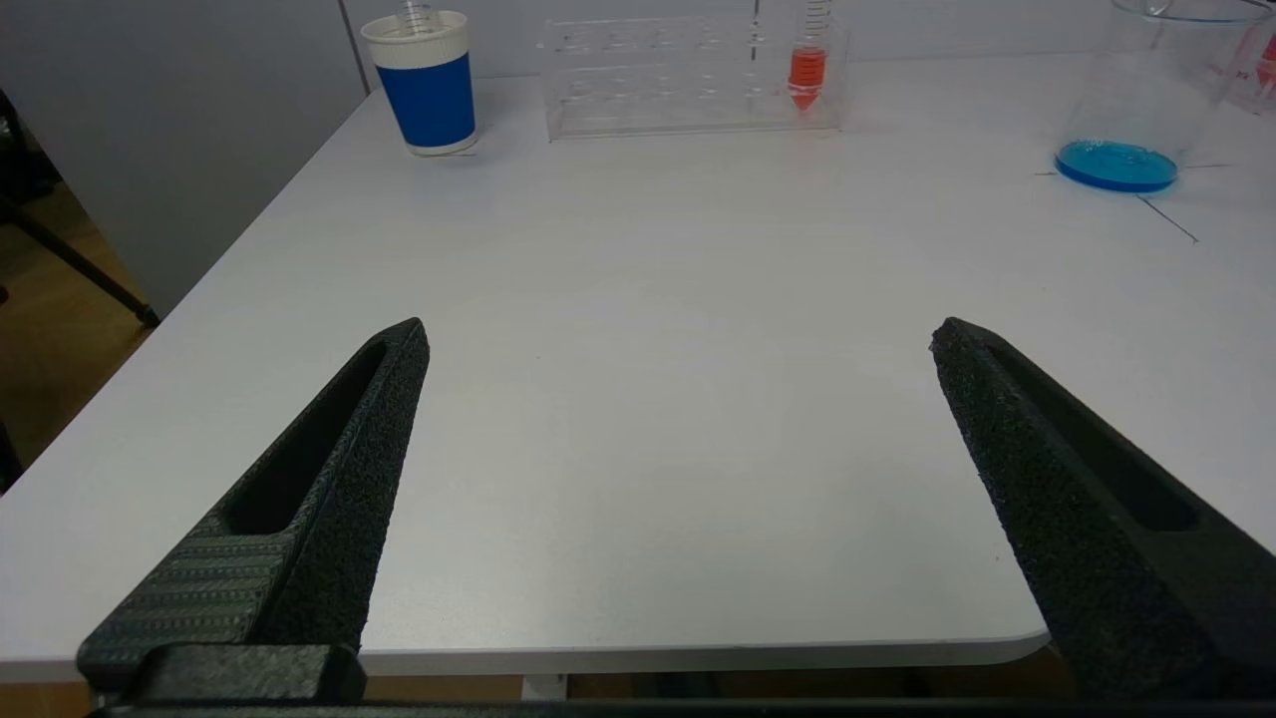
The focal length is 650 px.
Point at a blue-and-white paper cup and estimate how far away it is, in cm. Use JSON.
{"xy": [428, 80], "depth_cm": 48.6}
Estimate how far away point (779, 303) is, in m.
0.352
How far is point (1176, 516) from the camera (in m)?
0.075
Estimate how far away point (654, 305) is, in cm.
35.7
